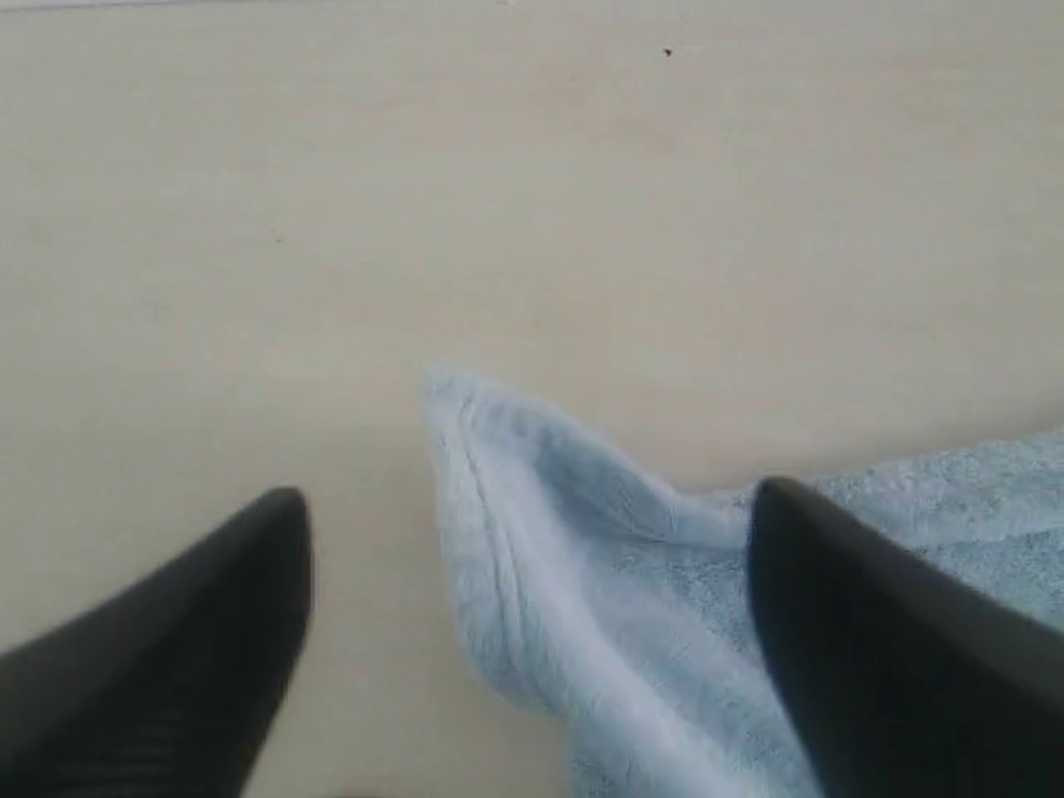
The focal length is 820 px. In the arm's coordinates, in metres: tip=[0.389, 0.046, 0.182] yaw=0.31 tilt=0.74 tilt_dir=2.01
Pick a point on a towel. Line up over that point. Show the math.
Towel: at (600, 577)
Spot straight below the gripper: (594, 641)
Error right in the picture ~ 0.003 m
Error up in the picture ~ 0.022 m
Picture right, in the arm's axes = (cos(yaw), sin(yaw)) = (cos(0.31), sin(0.31)) = (0.952, 0.305)
Picture up, in the arm's axes = (-sin(yaw), cos(yaw)) = (-0.305, 0.952)
Move = error right * picture right + error up * picture up = 0.003 * (0.952, 0.305) + 0.022 * (-0.305, 0.952) = (-0.004, 0.022) m
Target = tip + move = (0.389, 0.046) + (-0.004, 0.022) = (0.385, 0.068) m
Distance to move = sqrt((-0.004)**2 + 0.022**2) = 0.022 m
Lined up to begin with (within 0.02 m)? 0.022 >= 0.02, so no
